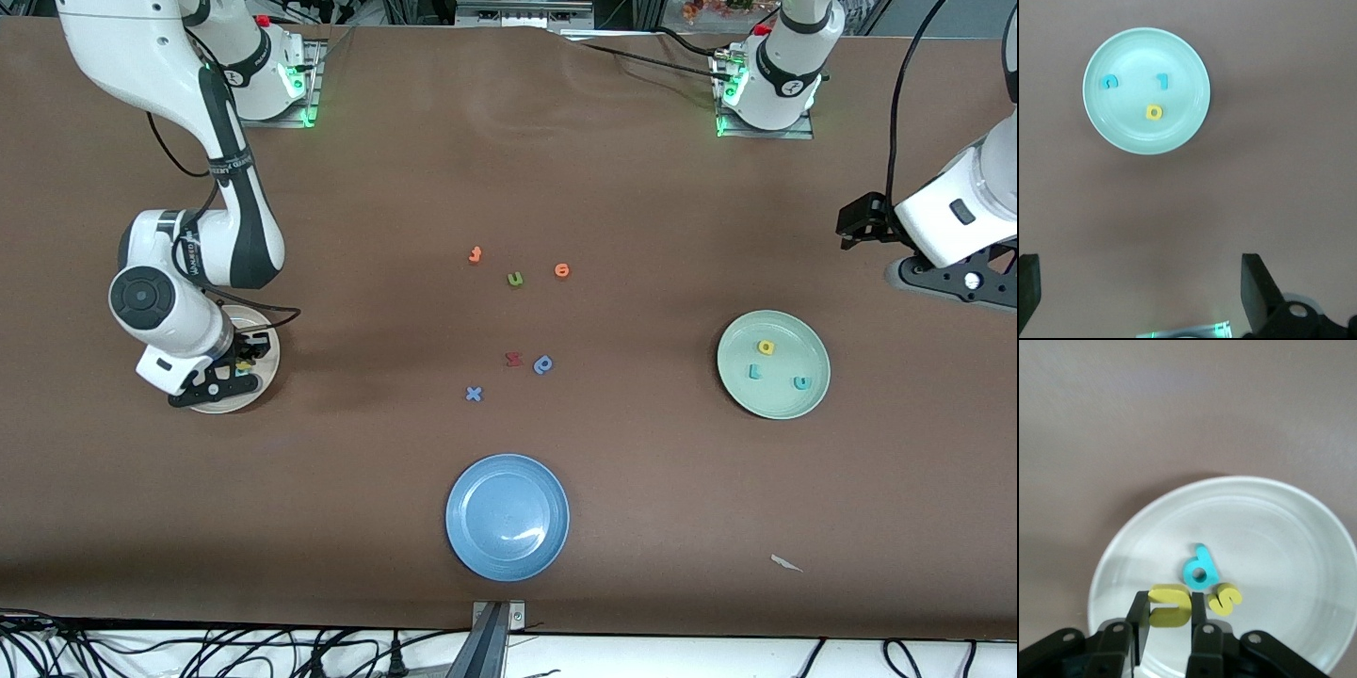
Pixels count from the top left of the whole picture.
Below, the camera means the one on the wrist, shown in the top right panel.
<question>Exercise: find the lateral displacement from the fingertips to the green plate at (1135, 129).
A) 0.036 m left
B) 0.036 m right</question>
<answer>A) 0.036 m left</answer>
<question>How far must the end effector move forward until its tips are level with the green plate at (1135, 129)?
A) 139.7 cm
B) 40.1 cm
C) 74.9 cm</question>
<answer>B) 40.1 cm</answer>
